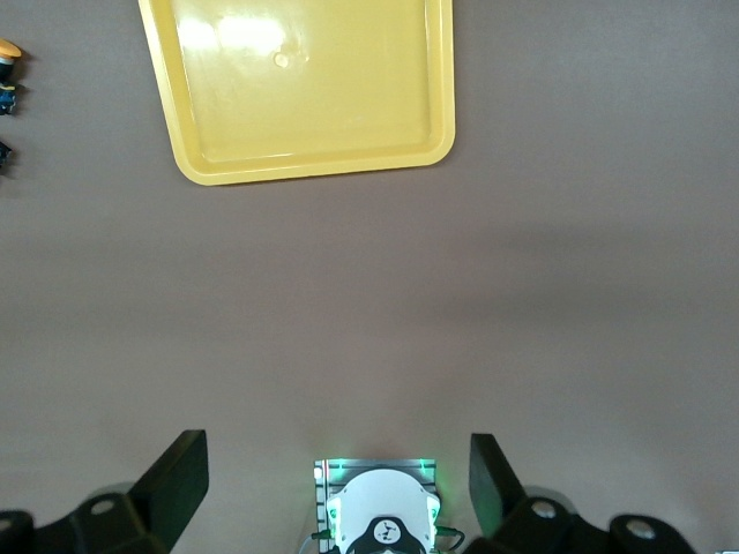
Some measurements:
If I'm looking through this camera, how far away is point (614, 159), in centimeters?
56.5 cm from the camera.
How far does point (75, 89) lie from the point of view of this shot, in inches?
Close to 20.8 in.
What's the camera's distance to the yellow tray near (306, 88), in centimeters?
Maybe 53.0 cm.
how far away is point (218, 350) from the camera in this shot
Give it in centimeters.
Approximately 65.1 cm.
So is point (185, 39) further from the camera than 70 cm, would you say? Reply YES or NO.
NO
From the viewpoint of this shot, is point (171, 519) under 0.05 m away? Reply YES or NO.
NO
